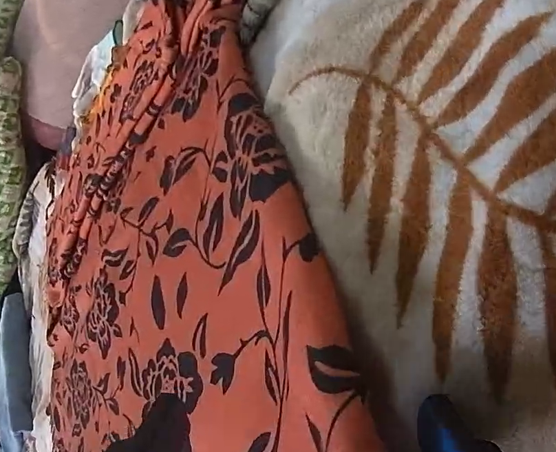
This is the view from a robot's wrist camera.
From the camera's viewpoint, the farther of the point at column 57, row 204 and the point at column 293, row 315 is the point at column 57, row 204.
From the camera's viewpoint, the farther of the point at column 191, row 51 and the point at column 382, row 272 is the point at column 191, row 51.
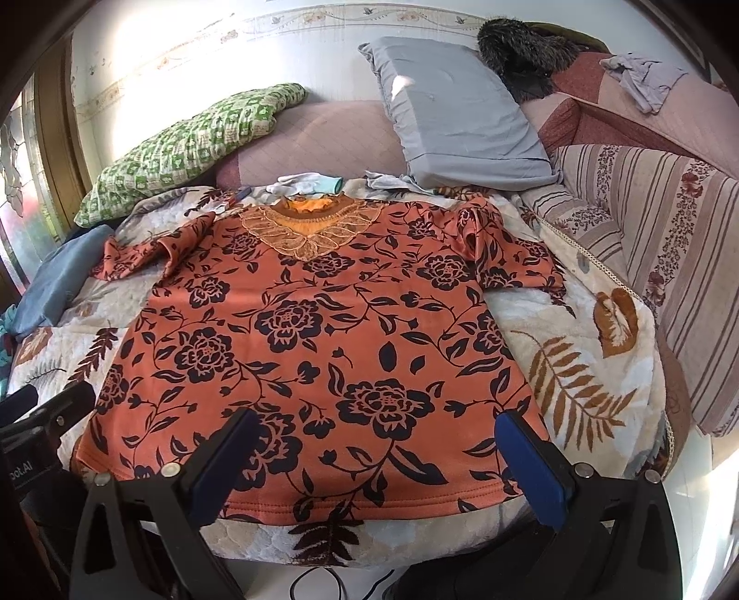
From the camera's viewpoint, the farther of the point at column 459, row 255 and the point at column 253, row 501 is the point at column 459, row 255.
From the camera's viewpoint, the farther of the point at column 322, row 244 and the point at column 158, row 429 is the point at column 322, row 244.
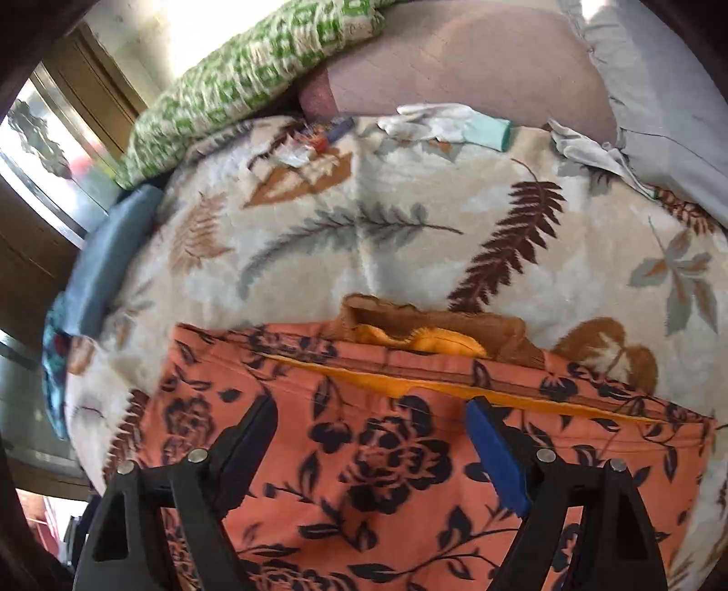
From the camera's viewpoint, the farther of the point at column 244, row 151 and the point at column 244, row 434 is the point at column 244, row 151.
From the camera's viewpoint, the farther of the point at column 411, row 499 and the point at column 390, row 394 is the point at column 390, row 394.
